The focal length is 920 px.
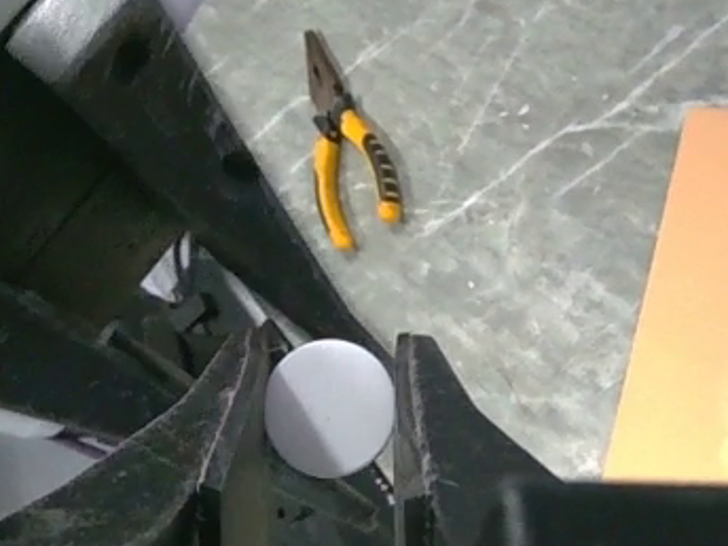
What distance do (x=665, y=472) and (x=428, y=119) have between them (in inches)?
9.77

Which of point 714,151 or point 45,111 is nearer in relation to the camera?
point 45,111

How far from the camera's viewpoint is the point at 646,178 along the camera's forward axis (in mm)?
462

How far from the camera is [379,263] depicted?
1.857ft

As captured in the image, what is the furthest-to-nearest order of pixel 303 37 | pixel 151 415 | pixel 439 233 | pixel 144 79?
pixel 303 37
pixel 439 233
pixel 151 415
pixel 144 79

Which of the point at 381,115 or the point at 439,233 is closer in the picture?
the point at 439,233

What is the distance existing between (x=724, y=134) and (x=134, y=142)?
361 mm

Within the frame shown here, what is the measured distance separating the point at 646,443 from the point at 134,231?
32.7 centimetres

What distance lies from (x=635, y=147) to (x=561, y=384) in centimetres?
12.8

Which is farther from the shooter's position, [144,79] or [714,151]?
[714,151]

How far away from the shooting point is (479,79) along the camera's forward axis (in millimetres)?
539

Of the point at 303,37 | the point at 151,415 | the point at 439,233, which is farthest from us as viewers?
the point at 303,37

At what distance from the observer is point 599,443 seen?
45.8 cm

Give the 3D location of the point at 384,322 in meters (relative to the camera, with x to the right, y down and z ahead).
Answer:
(0.012, 0.029, 0.556)

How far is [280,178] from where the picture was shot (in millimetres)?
634

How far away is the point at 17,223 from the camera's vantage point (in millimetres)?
158

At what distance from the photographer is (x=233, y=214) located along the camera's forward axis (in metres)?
0.168

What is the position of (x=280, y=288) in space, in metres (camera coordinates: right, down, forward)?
(-0.016, 0.003, 0.178)

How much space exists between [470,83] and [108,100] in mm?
422

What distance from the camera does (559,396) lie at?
47.5 centimetres

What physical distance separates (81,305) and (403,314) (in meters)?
0.377

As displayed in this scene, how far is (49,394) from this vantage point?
159mm

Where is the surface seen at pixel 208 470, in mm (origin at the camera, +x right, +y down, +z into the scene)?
(-15, 19, 89)
